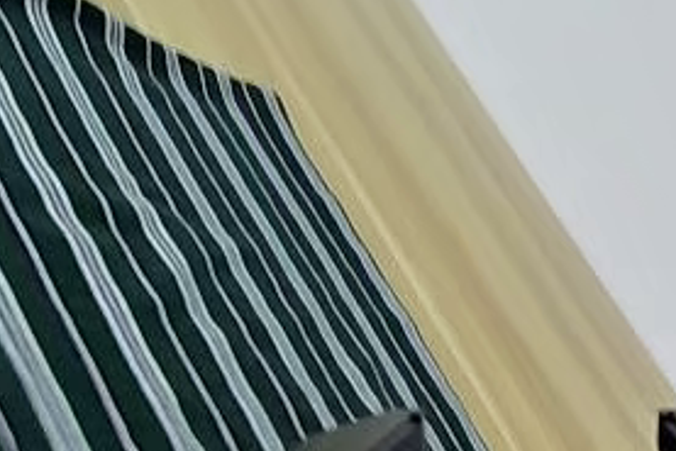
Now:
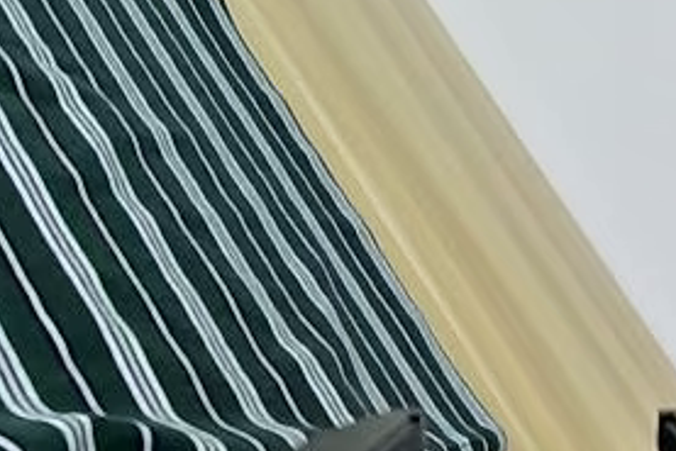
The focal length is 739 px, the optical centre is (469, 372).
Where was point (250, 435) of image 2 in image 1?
out of view
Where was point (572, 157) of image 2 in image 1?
[607, 238]
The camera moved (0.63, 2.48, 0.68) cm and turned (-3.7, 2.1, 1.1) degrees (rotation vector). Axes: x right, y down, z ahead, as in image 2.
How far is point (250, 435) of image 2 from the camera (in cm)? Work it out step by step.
In image 1: out of view, so can't triangulate
Depth by eye: about 22.9 cm
